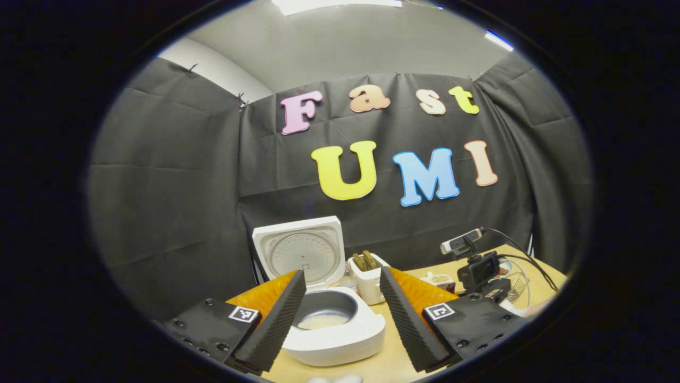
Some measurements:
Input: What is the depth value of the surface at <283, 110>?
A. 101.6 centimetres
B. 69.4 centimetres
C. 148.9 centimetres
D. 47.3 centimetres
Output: A
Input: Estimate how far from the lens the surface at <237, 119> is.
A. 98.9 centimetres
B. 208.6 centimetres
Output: A
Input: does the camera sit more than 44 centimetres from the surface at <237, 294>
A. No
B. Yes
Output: B
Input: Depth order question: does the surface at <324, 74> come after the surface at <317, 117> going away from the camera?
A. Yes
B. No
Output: A
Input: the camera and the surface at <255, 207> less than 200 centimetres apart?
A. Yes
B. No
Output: A
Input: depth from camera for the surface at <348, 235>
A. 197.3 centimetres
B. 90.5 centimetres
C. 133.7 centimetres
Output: B
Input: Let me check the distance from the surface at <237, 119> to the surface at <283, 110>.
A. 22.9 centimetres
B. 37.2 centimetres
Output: B
